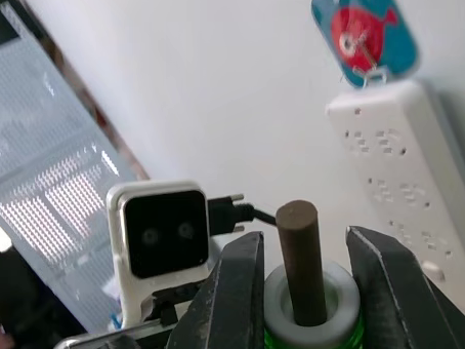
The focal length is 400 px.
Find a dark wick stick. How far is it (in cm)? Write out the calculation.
Pixel: (300, 259)
Edges: (294, 200), (307, 326)
Size in pixels = sqrt((307 - 294)**2 + (326 - 200)**2) = 127 px
True size ~ 2.6 cm
Distance = focal length * true size / size in pixels = 400 * 2.6 / 127 = 8.2 cm
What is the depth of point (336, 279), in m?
0.087
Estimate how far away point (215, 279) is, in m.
0.076
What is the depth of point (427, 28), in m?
0.208
